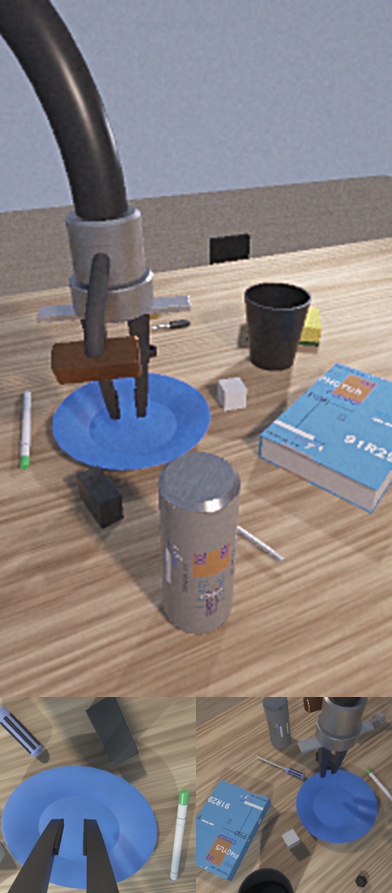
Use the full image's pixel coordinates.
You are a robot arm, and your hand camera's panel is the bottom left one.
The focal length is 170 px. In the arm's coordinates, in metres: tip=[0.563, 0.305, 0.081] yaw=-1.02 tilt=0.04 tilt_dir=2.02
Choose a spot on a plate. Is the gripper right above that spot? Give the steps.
Plate: at (74, 804)
Going straight down, the gripper lands at: (79, 793)
Offset right in the image ~ -0.004 m
Offset up in the image ~ -0.015 m
Image right, in the arm's axes = (cos(yaw), sin(yaw)) = (cos(-1.02), sin(-1.02)) = (0.523, -0.852)
Image up, in the arm's axes = (-sin(yaw), cos(yaw)) = (0.852, 0.523)
Move = offset right * image right + offset up * image up = -0.004 * (0.523, -0.852) + (-0.015) * (0.852, 0.523) = (-0.015, -0.004) m
Goal = tip + move = (0.563, 0.305) + (-0.015, -0.004) = (0.548, 0.301) m
Distance to move = sqrt((-0.015)**2 + (-0.004)**2) = 0.016 m
Lined up (within 0.02 m)? 0.016 < 0.02, so yes
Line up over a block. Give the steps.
Block: at (112, 730)
Going straight down, the gripper lands at: (79, 793)
Offset right in the image ~ 0.027 m
Offset up in the image ~ 0.065 m
Image right, in the arm's axes = (cos(yaw), sin(yaw)) = (cos(-1.02), sin(-1.02)) = (0.523, -0.852)
Image up, in the arm's axes = (-sin(yaw), cos(yaw)) = (0.852, 0.523)
Move = offset right * image right + offset up * image up = 0.027 * (0.523, -0.852) + 0.065 * (0.852, 0.523) = (0.070, 0.011) m
Goal = tip + move = (0.563, 0.305) + (0.070, 0.011) = (0.633, 0.316) m
Distance to move = sqrt(0.070**2 + 0.011**2) = 0.071 m
Lined up already (within 0.02 m)? 0.071 >= 0.02, so no
